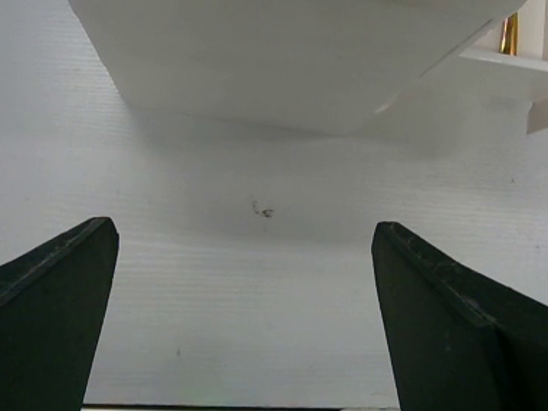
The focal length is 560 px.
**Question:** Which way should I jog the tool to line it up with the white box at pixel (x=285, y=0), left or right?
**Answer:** Right.

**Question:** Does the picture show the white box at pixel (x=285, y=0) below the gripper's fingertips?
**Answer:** No.

